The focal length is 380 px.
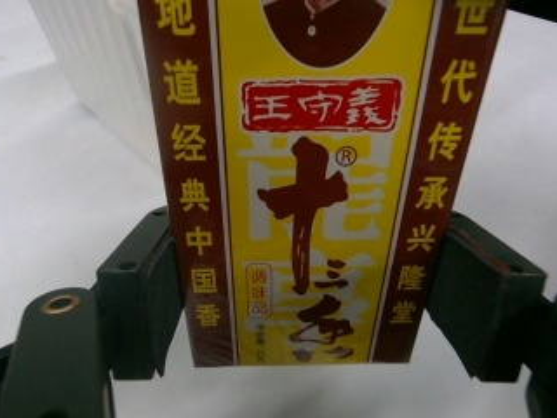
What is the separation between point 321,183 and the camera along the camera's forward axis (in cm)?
6.9

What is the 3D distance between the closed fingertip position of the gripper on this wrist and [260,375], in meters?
0.062

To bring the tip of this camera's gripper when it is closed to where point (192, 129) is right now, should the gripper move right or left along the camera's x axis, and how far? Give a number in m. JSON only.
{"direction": "left", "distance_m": 0.020}

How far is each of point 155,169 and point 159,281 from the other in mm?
149

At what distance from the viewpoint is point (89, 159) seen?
209 mm

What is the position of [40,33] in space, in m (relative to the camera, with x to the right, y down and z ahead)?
(-0.195, -0.143, 0.301)

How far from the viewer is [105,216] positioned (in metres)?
0.184

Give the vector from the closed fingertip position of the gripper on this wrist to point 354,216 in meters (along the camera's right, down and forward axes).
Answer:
(0.009, -0.006, -0.041)

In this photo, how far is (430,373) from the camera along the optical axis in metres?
0.146

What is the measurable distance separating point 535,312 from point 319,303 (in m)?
0.040

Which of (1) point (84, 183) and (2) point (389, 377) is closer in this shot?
(2) point (389, 377)

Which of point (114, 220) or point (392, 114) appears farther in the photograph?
point (114, 220)

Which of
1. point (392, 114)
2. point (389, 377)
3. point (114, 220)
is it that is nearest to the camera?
point (392, 114)

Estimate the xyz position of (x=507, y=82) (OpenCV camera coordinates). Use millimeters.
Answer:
(180, -100, 302)

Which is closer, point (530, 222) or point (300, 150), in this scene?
point (300, 150)

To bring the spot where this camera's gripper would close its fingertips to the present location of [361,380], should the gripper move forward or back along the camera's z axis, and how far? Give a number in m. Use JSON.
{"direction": "forward", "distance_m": 0.029}

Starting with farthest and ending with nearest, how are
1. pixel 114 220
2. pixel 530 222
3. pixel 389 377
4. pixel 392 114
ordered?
pixel 530 222
pixel 114 220
pixel 389 377
pixel 392 114

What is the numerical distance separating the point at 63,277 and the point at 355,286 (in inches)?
5.34

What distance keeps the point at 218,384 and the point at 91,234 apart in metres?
0.094

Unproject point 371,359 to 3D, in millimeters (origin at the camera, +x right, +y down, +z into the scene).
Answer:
(23, 37, 94)

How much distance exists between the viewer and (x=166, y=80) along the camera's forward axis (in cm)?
6.0

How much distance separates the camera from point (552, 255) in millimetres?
190

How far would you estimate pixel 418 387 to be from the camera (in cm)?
14.2

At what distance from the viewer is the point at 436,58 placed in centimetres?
5.9

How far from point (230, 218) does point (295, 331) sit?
34 mm

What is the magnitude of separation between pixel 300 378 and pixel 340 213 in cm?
9.3

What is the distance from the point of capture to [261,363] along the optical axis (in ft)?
0.304
